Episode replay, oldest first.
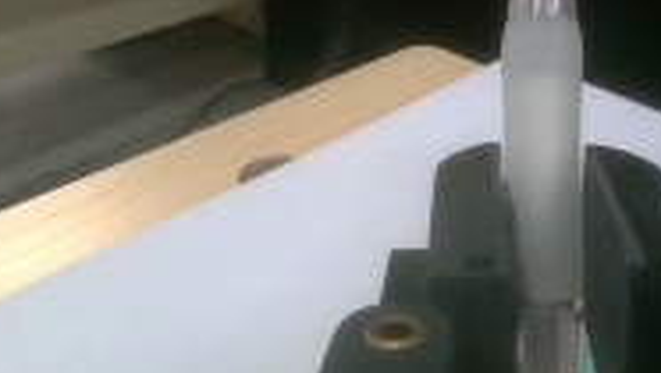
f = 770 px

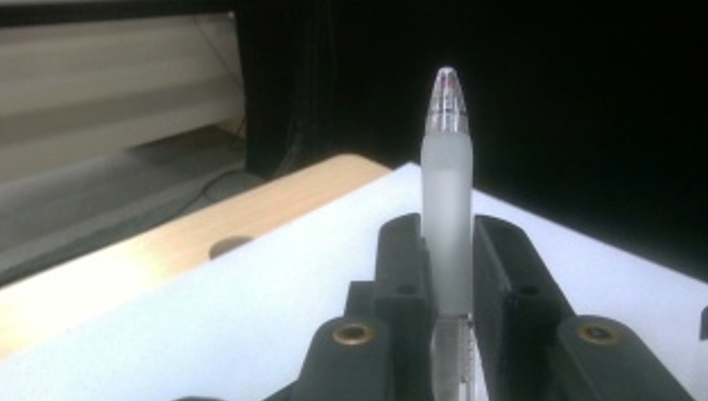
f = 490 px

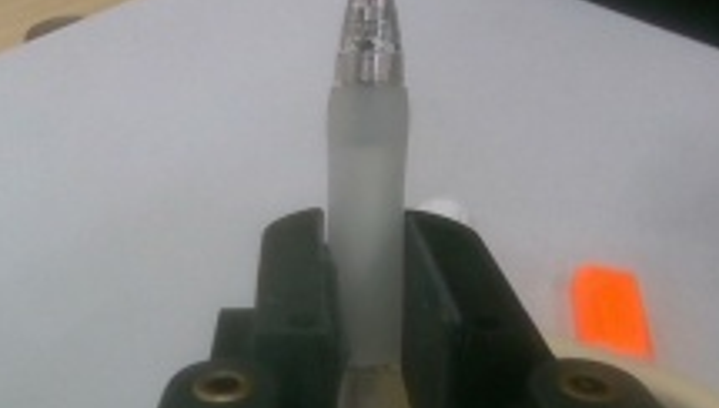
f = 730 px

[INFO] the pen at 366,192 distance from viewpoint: 9.5 centimetres
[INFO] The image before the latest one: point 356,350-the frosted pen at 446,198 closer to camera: Point 356,350
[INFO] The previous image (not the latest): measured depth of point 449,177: 9.4 centimetres
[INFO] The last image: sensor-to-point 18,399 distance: 21.7 centimetres
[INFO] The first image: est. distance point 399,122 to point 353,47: 106.9 centimetres
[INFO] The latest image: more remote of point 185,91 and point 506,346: Point 185,91
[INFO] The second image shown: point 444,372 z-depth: 8.7 centimetres
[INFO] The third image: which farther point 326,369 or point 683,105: Point 683,105
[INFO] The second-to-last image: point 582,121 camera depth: 74.4 centimetres
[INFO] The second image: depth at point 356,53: 125.6 centimetres
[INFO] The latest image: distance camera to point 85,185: 29.3 centimetres
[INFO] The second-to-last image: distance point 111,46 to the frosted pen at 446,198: 157.2 centimetres
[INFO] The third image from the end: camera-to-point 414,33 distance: 138.3 centimetres
